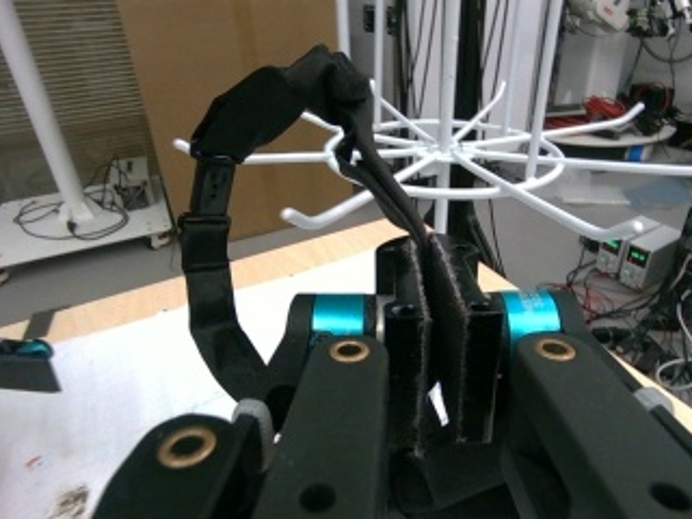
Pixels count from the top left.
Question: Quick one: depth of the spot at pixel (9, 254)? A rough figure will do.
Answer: 169 cm

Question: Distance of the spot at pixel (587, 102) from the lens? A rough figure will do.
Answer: 264 cm

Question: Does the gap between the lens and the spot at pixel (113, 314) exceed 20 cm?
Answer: Yes

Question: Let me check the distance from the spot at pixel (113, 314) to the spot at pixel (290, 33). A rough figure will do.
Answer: 145 cm

